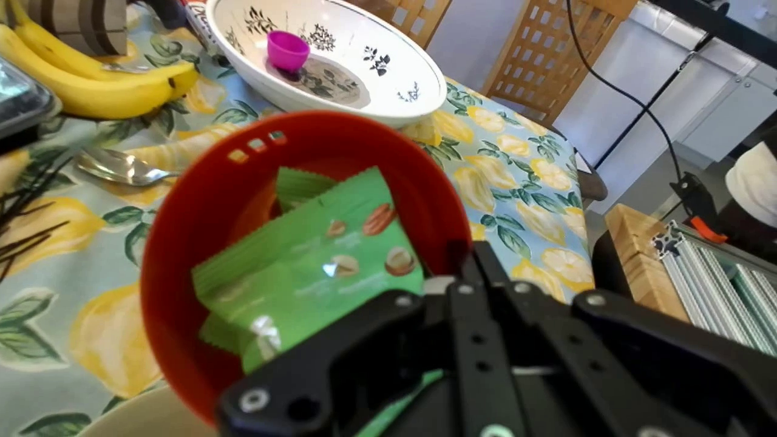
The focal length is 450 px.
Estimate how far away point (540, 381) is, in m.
0.094
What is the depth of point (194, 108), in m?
0.503
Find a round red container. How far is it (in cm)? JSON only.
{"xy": [176, 255], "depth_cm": 15.8}
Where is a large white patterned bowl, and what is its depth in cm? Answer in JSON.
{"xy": [389, 60], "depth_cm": 71.9}
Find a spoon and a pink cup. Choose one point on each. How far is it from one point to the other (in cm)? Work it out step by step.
Spoon: pixel (124, 168), depth ~ 38.4 cm
Pink cup: pixel (289, 50), depth ~ 58.9 cm
Offset in the image plane ~ 20.3 cm
Depth offset = 58.9 - 38.4 = 20.5 cm
Total distance = sqrt(offset in the image plane**2 + depth offset**2) = sqrt(20.3**2 + 20.5**2) = 28.9 cm
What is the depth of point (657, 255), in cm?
54.8
